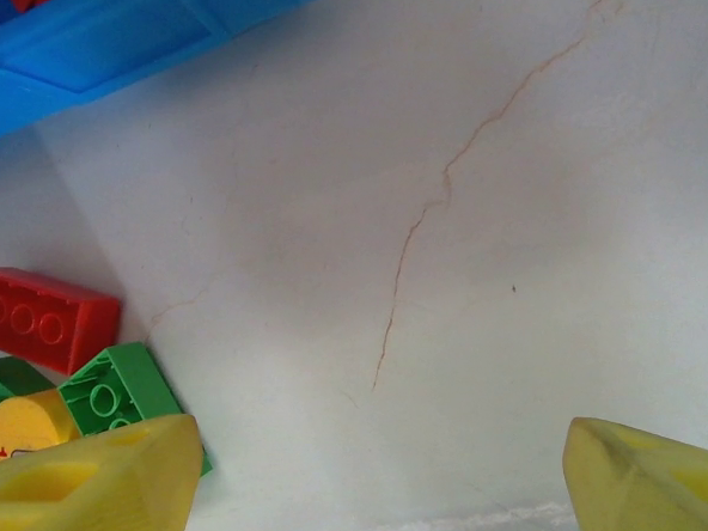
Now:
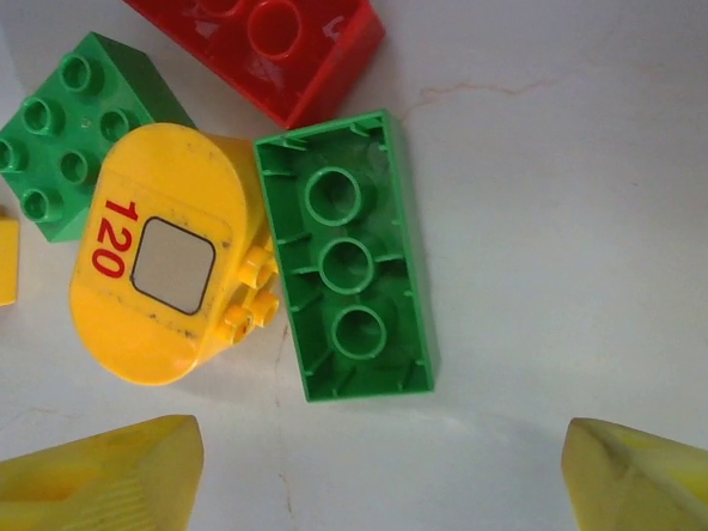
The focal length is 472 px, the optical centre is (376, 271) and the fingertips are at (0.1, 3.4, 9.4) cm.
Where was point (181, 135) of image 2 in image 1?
[15, 402]
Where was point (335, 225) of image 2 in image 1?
[108, 415]
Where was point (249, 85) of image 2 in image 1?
[48, 360]
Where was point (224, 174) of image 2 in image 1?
[39, 413]
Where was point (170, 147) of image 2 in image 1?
[12, 410]
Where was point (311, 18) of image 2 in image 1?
[64, 318]
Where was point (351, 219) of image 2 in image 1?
[115, 408]
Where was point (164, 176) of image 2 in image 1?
[13, 426]
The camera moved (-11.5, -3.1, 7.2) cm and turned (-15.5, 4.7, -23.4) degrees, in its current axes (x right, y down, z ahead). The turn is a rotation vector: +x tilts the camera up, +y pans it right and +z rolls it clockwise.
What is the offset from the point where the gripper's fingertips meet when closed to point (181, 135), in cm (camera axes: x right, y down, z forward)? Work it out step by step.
In image 1: (15, 402)
Lens distortion: small
Corrected for the turn = (15, 402) rotated by (15.5, -4.7, 23.4) degrees = (-50, 107)
Parallax in x = -50 - 181 = -231 px
Pixels from centre = -50 - 376 = -426 px
Depth = (focal length * move right - pixels from centre * move ahead) / parallax = (472 * (-11.5) - (-426) * 7.2) / (-231) = (-5428 - (-3067.2)) / (-231) = -2360.8 / (-231) = 10.2 cm
Right of the camera = (x - centre x) * depth / focal length = (181 - 376) * 10.2 / 472 = -4.2 cm
Down from the camera = (y - centre y) * depth / focal length = (135 - 271) * 10.2 / 472 = -2.9 cm
From the fingertips = (right, down, depth) - fingertips = (-4.2, -2.9, 10.2) - (0.1, 3.4, 9.4) = (-4.3, -6.3, 0.8) cm
Between the fingers? no
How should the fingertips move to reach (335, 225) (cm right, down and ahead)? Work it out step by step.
In image 1: (108, 415)
Lens distortion: small
Corrected for the turn = (108, 415) rotated by (15.5, -4.7, 23.4) degrees = (48, 161)
Parallax in x = 48 - 335 = -287 px
Pixels from centre = 48 - 376 = -328 px
Depth = (focal length * move right - pixels from centre * move ahead) / parallax = (472 * (-11.5) - (-328) * 7.2) / (-287) = (-5428 - (-2361.6)) / (-287) = -3066.4 / (-287) = 10.7 cm
Right of the camera = (x - centre x) * depth / focal length = (335 - 376) * 10.7 / 472 = -0.9 cm
Down from the camera = (y - centre y) * depth / focal length = (225 - 271) * 10.7 / 472 = -1.0 cm
From the fingertips = (right, down, depth) - fingertips = (-0.9, -1.0, 10.7) - (0.1, 3.4, 9.4) = (-1.0, -4.4, 1.3) cm
Between the fingers? no
